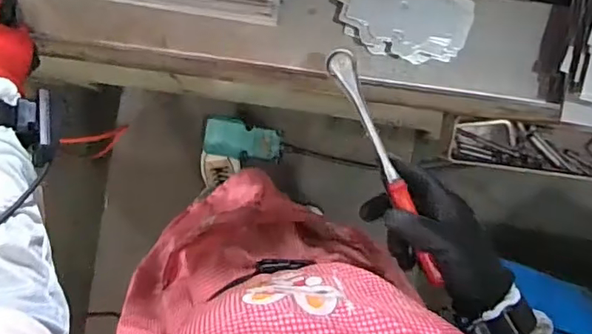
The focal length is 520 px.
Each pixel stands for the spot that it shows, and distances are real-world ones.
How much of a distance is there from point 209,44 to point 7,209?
26.7 centimetres

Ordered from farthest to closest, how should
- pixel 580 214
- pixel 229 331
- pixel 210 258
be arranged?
pixel 580 214 > pixel 210 258 > pixel 229 331

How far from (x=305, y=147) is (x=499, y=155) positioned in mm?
667

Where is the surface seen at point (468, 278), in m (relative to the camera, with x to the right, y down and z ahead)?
(0.136, 0.088, 0.442)

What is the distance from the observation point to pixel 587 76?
0.509 metres

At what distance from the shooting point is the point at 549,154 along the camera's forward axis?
83.5 centimetres

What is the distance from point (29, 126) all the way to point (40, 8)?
0.178 metres

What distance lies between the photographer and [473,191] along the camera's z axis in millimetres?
1723

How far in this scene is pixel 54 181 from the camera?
57.50 inches

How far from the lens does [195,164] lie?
4.851ft

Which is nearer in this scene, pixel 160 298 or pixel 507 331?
pixel 507 331

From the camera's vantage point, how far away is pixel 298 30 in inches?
21.83

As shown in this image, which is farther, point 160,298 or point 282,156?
point 282,156

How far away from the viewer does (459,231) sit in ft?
1.480

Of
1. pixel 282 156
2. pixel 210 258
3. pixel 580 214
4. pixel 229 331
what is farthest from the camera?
pixel 580 214

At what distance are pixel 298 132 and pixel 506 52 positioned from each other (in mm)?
892

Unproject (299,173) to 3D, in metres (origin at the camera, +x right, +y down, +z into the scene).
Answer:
(0.006, 0.017, 1.423)

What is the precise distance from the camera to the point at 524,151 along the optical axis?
0.835 m

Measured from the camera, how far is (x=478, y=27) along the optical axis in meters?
0.557

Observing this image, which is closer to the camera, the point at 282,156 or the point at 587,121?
the point at 587,121

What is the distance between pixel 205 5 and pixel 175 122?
3.108 feet

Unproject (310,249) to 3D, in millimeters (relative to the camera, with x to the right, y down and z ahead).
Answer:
(13, 80, 523)

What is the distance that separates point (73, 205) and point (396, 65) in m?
1.236
